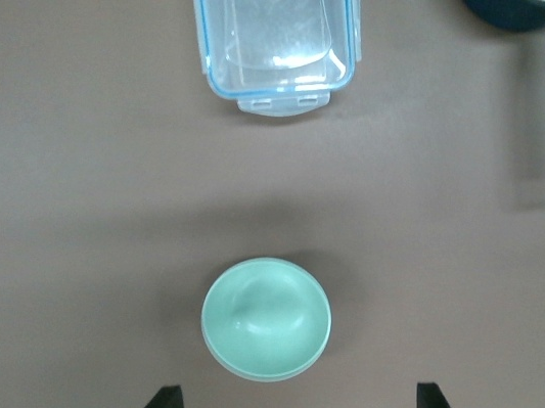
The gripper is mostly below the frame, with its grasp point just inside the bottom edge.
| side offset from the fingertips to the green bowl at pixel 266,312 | 5.6 centimetres to the left |
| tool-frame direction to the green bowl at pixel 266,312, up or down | down |
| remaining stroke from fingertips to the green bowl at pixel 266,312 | 28.8 centimetres |
